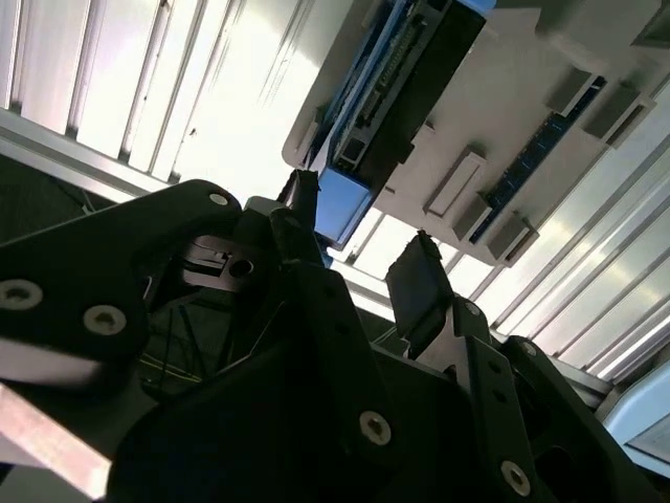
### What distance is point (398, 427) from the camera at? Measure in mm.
around 65 mm

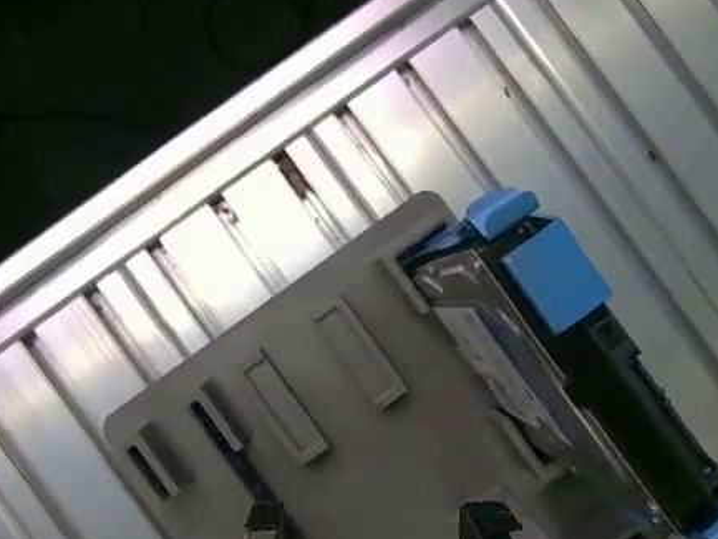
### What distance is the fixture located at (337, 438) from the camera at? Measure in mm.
around 322 mm

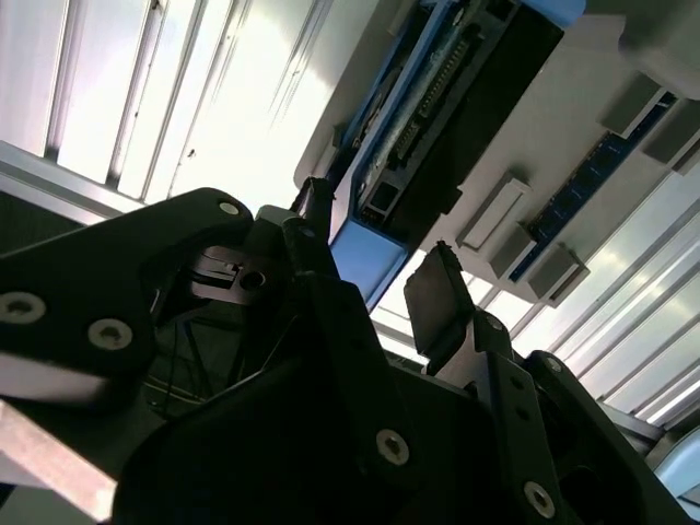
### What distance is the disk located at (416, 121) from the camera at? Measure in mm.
around 115 mm

